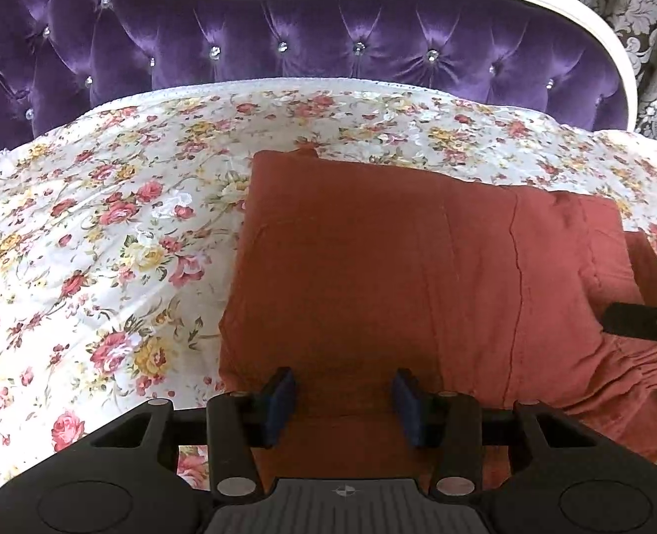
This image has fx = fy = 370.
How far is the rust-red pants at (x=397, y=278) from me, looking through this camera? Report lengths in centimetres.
16.0 cm from the camera.
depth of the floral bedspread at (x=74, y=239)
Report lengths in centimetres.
Maybe 23.3 cm.
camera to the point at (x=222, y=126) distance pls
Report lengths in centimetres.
About 34.5 cm from the camera.
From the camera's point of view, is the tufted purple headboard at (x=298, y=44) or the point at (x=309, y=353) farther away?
The tufted purple headboard at (x=298, y=44) sits farther back.
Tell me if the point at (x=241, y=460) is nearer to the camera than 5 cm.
No.
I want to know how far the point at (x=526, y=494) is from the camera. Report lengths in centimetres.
Its depth is about 5.1 cm.
